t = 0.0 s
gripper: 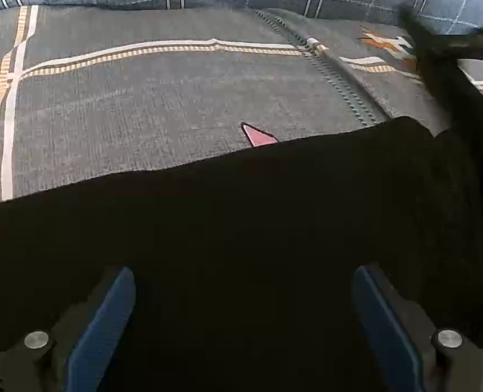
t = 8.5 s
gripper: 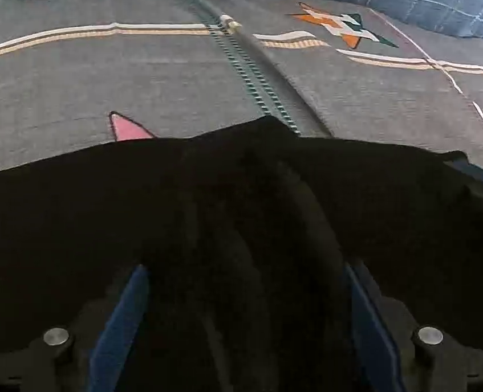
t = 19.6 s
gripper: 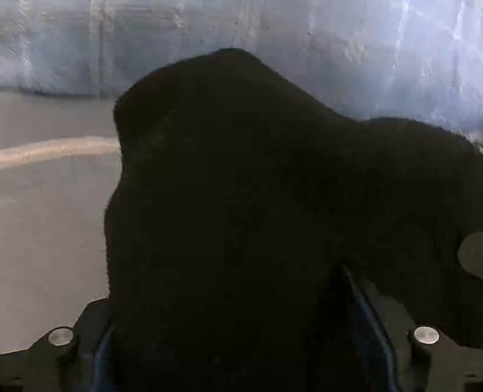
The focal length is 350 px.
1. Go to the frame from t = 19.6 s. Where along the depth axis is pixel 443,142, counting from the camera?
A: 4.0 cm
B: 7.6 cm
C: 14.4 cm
C
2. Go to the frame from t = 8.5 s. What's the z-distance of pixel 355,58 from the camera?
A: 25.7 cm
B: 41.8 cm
A
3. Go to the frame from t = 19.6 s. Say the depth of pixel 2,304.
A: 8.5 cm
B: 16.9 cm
B
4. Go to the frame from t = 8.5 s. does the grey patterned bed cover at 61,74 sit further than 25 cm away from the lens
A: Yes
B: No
B
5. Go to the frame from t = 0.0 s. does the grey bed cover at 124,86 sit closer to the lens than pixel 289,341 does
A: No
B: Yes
A
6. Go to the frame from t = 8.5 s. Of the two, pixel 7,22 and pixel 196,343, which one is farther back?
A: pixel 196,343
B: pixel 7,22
B
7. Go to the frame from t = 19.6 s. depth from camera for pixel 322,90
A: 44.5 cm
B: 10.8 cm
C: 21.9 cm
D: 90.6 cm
A
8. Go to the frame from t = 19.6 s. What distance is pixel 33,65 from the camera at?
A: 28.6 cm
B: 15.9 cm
A
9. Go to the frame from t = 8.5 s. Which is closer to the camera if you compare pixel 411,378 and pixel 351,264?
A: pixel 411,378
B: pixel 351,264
A
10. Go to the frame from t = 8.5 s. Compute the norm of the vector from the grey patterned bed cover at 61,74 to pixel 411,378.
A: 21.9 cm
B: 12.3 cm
A
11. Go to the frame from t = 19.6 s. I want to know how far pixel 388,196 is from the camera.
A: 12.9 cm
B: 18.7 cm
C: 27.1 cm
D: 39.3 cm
A
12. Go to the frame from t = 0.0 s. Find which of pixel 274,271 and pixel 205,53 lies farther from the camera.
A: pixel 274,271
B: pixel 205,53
B
